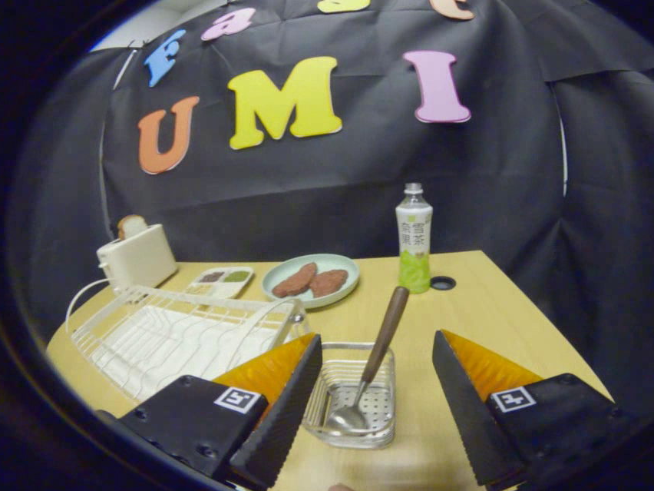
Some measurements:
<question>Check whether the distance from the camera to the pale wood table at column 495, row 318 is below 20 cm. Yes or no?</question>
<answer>No</answer>
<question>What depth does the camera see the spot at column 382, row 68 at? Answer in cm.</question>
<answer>51.1 cm</answer>
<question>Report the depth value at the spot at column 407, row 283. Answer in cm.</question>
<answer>41.6 cm</answer>
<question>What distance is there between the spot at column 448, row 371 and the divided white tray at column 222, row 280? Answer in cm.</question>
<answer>57.8 cm</answer>
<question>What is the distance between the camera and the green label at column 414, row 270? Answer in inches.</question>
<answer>15.8 in</answer>
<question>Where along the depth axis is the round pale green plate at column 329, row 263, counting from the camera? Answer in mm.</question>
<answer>588 mm</answer>
